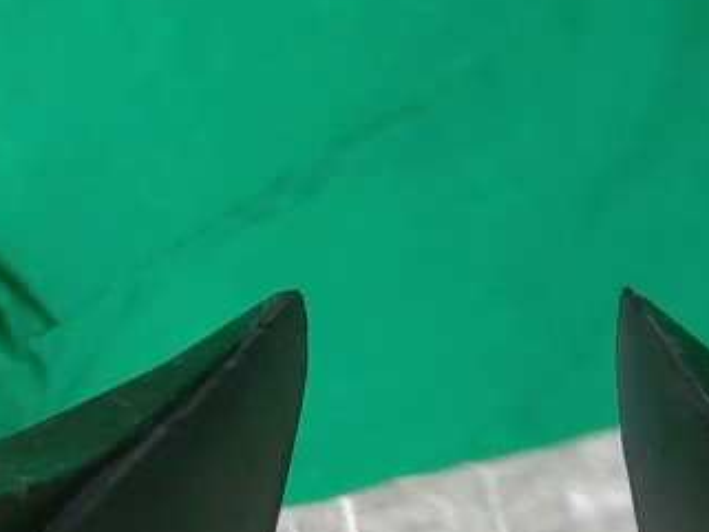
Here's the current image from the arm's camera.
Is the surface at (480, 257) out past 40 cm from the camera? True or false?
False

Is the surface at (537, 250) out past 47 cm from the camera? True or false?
False

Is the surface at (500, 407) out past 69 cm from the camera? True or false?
False

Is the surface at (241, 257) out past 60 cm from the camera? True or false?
False

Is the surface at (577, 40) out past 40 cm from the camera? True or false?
False

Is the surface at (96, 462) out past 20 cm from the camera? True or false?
False

